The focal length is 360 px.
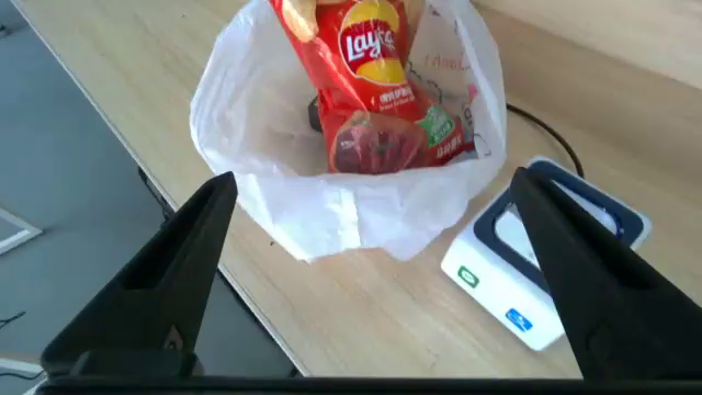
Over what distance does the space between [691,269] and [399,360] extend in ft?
0.901

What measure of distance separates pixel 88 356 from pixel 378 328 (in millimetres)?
251

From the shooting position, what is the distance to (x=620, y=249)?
84mm

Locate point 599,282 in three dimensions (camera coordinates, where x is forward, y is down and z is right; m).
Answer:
(0.079, 0.019, 0.057)

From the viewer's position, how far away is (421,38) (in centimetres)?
40.7

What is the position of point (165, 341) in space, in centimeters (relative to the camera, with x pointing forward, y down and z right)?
(7.5, 3.0, -3.8)

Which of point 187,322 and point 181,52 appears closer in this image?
point 187,322

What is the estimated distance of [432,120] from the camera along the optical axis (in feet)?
1.010

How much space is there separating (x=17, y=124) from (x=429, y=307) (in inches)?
85.85

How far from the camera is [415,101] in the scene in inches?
11.76

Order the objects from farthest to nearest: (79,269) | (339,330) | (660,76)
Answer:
1. (79,269)
2. (660,76)
3. (339,330)

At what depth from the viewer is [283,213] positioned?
21.9cm

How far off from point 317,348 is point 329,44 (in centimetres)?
24.3

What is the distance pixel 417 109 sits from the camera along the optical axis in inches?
11.82

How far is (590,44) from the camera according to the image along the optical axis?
44.3 cm

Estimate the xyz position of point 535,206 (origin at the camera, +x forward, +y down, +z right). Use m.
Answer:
(0.108, 0.003, 0.058)

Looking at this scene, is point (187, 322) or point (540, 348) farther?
point (540, 348)

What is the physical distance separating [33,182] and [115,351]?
190.4 cm

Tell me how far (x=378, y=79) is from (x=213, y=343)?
108.6 cm

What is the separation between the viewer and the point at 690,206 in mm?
347

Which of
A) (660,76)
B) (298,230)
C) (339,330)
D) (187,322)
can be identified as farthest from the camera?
(660,76)

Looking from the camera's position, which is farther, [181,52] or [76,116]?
[76,116]

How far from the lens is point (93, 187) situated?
1.454 metres
